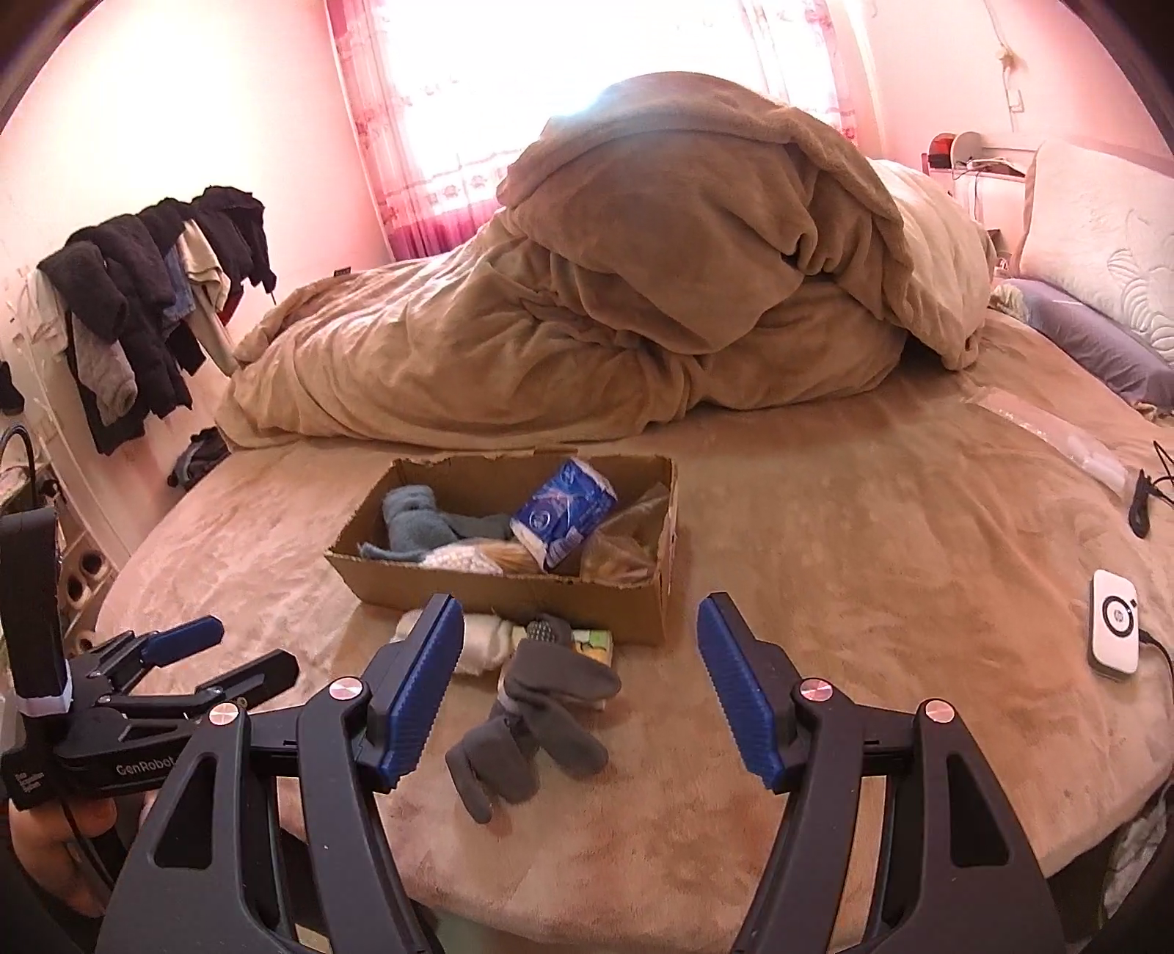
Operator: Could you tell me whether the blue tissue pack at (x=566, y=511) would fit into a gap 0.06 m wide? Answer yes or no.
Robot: No.
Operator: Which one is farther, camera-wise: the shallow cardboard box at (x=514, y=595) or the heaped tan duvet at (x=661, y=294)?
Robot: The heaped tan duvet, by depth.
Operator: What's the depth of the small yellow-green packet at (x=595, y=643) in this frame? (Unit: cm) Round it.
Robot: Close to 26 cm.
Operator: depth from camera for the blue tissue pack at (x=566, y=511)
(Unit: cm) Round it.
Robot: Around 31 cm.
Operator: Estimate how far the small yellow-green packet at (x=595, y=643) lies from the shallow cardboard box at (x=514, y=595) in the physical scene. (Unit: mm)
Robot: approx 57 mm
